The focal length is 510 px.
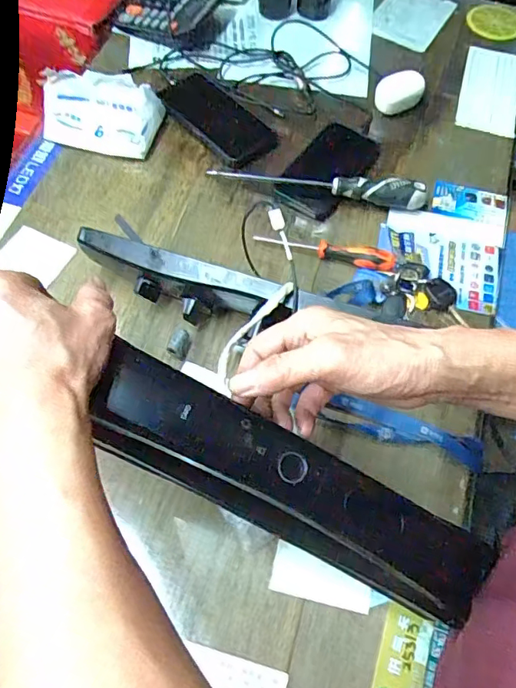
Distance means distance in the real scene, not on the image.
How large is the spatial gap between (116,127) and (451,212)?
431 millimetres

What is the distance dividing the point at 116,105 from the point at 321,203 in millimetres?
287

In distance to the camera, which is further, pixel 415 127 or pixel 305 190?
pixel 415 127

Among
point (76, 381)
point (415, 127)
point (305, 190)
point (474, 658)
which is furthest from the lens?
point (415, 127)

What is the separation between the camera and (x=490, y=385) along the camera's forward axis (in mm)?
300

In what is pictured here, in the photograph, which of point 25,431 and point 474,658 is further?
point 474,658

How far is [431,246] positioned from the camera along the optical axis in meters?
0.594

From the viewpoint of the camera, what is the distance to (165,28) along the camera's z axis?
75.7 cm

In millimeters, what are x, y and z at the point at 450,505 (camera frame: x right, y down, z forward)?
(175, 147, 463)

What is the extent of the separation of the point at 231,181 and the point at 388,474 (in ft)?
1.248

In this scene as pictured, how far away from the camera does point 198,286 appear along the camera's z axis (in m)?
0.487

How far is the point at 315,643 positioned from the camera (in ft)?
1.350

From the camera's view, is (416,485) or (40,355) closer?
(40,355)

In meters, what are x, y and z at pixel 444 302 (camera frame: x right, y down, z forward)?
(0.201, -0.045, 0.546)

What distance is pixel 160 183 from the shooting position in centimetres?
64.1

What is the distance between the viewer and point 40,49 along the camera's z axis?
2.744 feet

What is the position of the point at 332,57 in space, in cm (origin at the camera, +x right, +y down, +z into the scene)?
(10.7, -41.5, 73.6)

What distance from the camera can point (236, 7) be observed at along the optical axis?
2.653 ft

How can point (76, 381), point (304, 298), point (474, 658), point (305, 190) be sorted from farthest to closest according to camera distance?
point (305, 190) → point (304, 298) → point (474, 658) → point (76, 381)

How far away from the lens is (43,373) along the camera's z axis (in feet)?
0.843

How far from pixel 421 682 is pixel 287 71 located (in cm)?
72.6

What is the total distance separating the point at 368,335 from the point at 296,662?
282mm

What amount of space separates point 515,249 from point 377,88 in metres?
0.535
